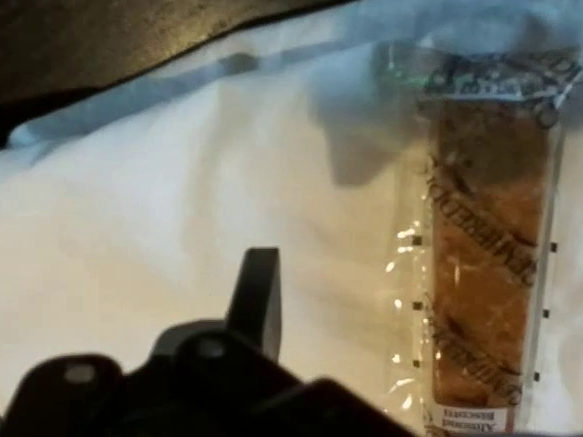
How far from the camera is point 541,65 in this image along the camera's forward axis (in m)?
0.157

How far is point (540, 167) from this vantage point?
0.537 feet

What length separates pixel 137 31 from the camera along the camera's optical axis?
8.01 inches

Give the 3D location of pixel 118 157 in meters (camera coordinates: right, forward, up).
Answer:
(-0.045, 0.193, 0.016)

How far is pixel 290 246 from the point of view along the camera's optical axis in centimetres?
20.5

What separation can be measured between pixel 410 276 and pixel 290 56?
2.76 inches

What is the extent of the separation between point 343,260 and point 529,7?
8.5 cm

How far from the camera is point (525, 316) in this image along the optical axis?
0.184m

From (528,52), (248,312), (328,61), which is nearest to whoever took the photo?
(248,312)

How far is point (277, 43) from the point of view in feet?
0.617

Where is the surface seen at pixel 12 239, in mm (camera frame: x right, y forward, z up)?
(-79, 215, -6)

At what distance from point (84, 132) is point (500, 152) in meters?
0.116

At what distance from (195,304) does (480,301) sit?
0.279ft

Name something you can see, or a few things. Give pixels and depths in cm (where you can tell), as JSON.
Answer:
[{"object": "wrinkled white cloth", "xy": [149, 227], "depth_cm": 20.6}, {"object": "clear printed wrapper", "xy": [484, 245]}]

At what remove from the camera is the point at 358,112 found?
0.180m

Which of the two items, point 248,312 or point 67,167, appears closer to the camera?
point 248,312

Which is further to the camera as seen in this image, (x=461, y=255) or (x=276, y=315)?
(x=461, y=255)

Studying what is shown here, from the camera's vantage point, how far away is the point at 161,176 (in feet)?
0.644
